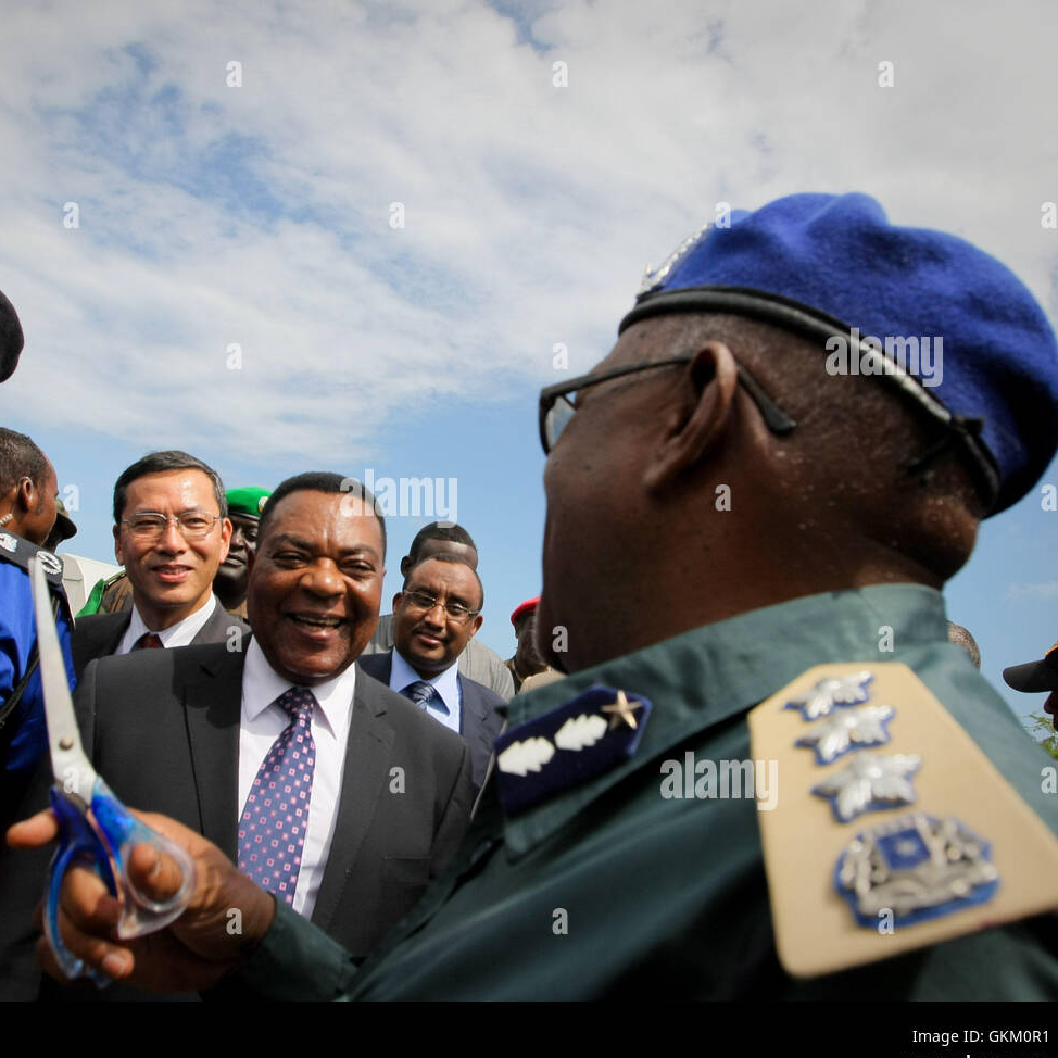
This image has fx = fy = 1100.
The scene depth at the eyeglasses with dark frames at [567, 391] is 715 mm.
The blue-handled scissors at [91, 807] are at a depth of 543 mm.
Relative to the camera, the spot at [1003, 323] sits at a depth of 630 mm.
